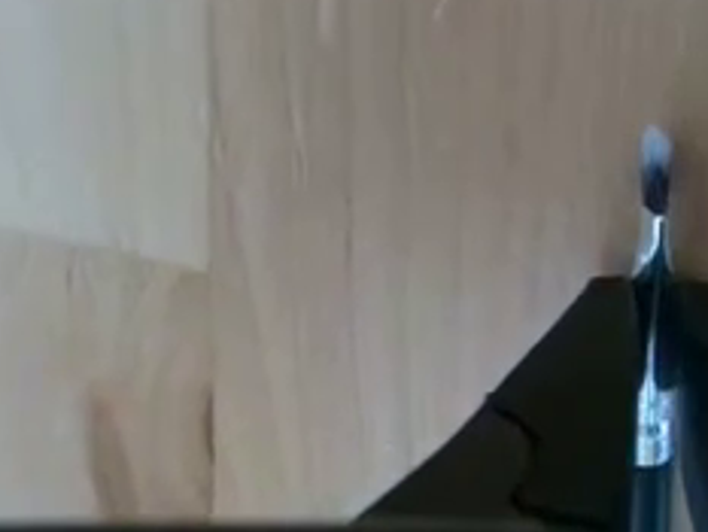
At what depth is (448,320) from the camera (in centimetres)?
11.3

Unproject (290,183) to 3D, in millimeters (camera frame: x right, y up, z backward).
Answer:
(-7, 9, -112)

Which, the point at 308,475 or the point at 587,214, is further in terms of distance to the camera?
the point at 308,475

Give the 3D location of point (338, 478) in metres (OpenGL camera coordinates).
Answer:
(-0.001, -0.026, -0.130)

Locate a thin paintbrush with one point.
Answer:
(648,320)

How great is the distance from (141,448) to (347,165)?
53 millimetres

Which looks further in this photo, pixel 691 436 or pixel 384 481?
pixel 384 481

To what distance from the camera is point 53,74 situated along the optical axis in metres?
0.116

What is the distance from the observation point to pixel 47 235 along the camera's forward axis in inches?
5.01

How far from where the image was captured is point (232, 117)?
0.110 meters

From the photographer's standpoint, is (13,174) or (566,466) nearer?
(566,466)

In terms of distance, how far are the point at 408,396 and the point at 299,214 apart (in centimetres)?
2.6

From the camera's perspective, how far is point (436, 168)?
0.342 feet

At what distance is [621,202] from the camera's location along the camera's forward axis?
9.8 cm

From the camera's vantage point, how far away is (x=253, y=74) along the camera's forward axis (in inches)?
4.20

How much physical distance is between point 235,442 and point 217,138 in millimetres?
42

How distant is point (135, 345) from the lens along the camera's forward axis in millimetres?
131

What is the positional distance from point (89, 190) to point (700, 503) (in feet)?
0.249
